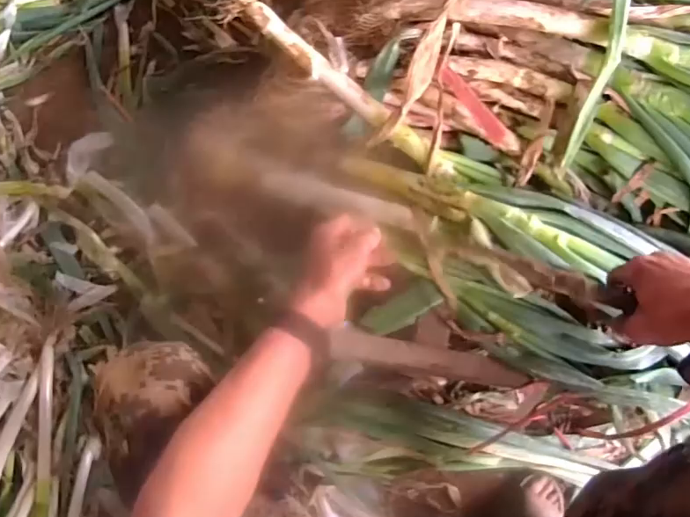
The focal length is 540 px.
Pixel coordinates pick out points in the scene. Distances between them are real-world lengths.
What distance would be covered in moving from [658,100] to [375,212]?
0.349 metres

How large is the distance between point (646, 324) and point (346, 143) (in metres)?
0.383

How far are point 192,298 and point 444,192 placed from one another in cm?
48.4

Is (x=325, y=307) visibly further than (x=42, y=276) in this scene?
No

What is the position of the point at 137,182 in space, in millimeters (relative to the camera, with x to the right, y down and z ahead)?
(-386, -138, 948)

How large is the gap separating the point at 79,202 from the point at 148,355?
64.5 centimetres

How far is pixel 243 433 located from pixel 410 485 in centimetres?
51.4

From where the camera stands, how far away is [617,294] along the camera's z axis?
41.7cm

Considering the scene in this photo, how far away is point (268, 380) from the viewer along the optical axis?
0.424 meters

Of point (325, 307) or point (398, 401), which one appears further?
point (398, 401)

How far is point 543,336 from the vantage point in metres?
0.570

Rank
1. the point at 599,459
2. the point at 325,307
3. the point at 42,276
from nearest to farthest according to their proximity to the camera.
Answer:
1. the point at 325,307
2. the point at 599,459
3. the point at 42,276

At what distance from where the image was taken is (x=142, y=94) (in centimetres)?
101.0

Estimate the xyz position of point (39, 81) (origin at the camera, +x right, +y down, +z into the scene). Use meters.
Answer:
(-0.695, -0.388, 1.032)

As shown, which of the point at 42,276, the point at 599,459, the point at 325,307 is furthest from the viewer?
the point at 42,276

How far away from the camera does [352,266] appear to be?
494 mm

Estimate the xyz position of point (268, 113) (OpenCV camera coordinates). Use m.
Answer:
(-0.097, -0.181, 0.656)

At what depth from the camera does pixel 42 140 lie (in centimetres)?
97.9

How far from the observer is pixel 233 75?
42.19 inches

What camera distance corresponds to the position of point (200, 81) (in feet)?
3.333

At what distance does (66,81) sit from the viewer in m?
1.025

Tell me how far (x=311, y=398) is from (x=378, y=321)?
23.4 centimetres
